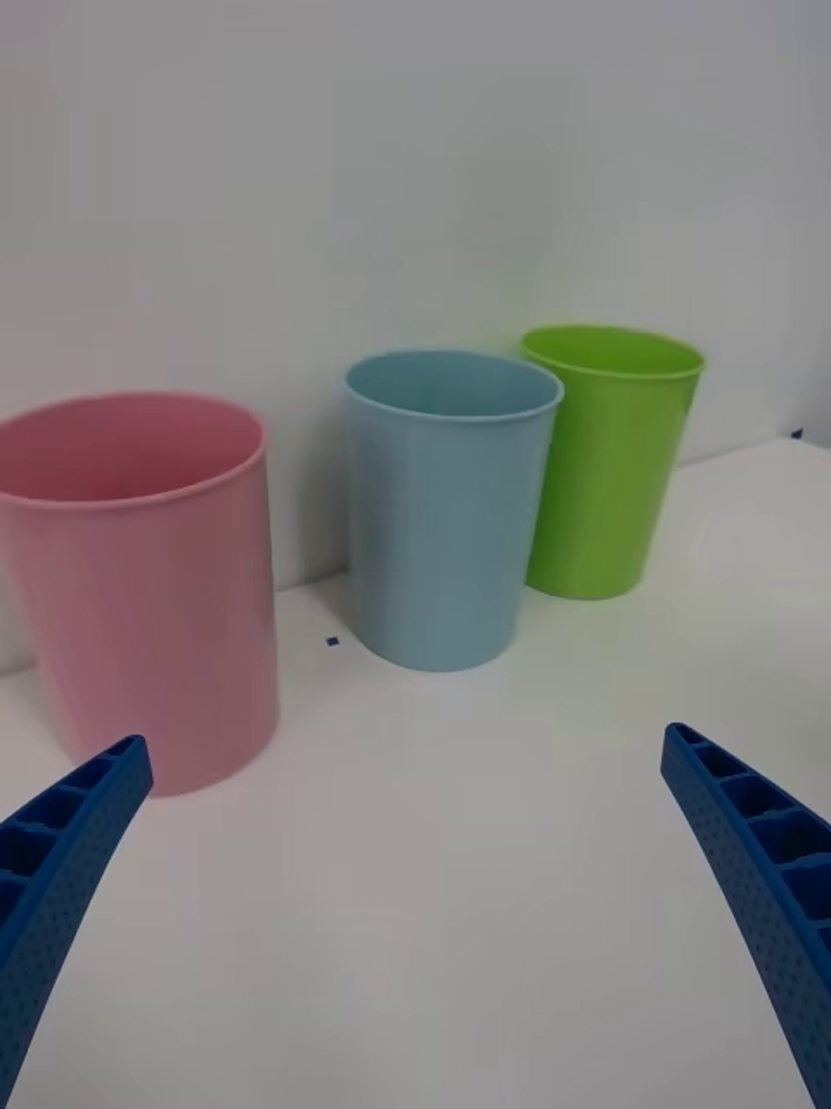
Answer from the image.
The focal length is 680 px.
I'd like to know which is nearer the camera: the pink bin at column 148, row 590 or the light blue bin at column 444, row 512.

pink bin

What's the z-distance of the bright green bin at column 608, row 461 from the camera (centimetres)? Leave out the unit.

58.0

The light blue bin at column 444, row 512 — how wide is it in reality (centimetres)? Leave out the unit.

14.7

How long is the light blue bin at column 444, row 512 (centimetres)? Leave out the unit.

26.8

